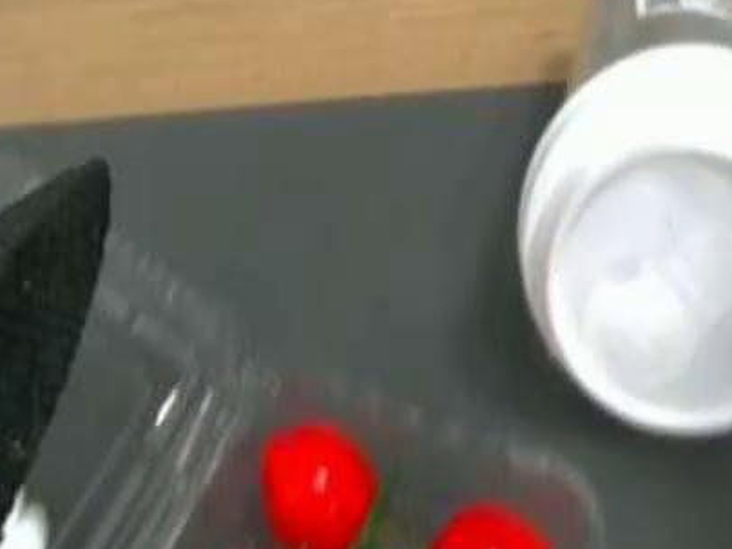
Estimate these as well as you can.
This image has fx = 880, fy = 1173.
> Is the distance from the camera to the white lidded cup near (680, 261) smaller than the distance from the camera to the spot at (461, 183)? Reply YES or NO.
YES
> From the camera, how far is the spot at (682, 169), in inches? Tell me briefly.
8.5 inches, roughly.
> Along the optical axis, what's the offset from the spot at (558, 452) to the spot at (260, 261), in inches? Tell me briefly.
The spot at (260, 261) sits 2.2 inches further back.
